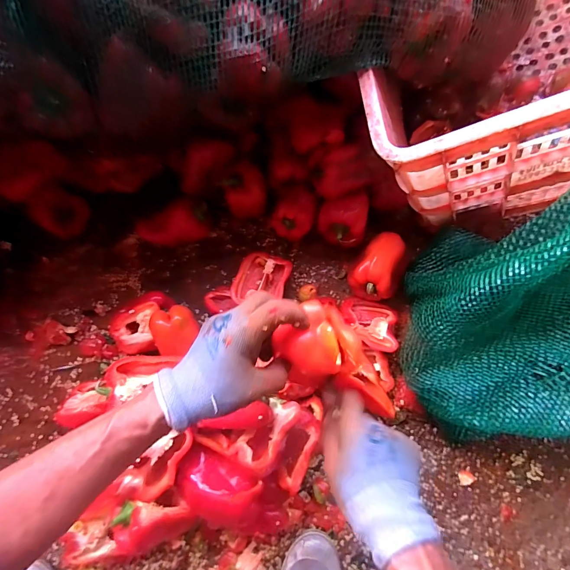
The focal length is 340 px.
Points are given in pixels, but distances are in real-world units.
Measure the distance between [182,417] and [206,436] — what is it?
0.212m

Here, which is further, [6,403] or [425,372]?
[6,403]

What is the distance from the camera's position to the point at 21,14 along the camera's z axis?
1.025 ft

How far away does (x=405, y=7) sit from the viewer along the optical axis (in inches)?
13.80

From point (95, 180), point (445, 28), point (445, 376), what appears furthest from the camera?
point (95, 180)

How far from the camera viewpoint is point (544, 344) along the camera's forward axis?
0.439m

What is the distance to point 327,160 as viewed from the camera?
0.517 metres

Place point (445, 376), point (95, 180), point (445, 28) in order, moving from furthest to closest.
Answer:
point (95, 180) → point (445, 376) → point (445, 28)

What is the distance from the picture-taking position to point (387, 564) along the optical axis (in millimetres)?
270

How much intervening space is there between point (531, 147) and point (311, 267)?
338 millimetres

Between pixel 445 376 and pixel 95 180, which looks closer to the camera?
pixel 445 376

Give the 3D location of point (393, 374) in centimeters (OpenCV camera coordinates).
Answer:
(17.6, 14.4, 55.3)

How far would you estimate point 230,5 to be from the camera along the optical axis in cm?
32.5

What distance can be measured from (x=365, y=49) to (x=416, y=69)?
73 mm

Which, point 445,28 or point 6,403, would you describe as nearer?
point 445,28

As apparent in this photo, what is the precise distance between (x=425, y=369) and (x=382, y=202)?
0.275 metres

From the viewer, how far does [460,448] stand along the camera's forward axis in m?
0.529

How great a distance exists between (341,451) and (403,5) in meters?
0.444

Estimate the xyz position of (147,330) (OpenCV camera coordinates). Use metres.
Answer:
(-0.208, 0.069, 0.520)

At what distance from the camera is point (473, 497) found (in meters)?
0.516

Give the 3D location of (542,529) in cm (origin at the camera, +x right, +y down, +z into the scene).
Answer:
(37.9, 36.2, 50.6)

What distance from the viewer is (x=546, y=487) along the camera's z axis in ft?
1.694

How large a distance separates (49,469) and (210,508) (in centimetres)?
24.1
